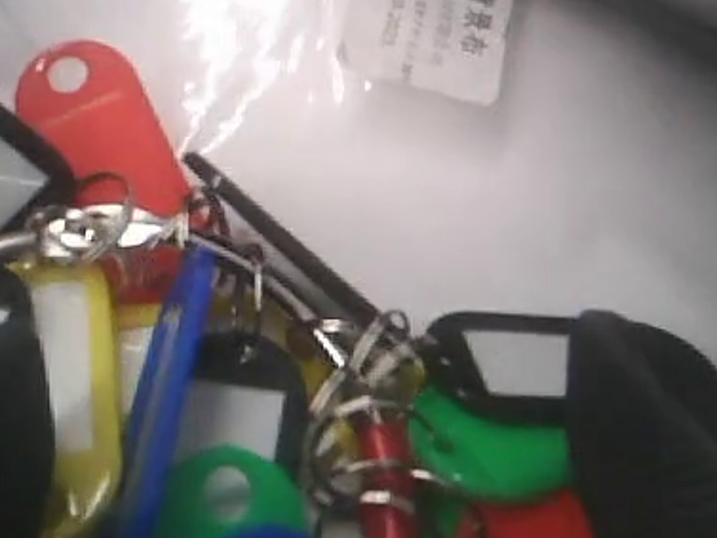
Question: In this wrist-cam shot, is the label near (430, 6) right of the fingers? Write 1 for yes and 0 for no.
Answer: 1

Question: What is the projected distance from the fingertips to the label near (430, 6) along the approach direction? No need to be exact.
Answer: I'd say 3 inches.

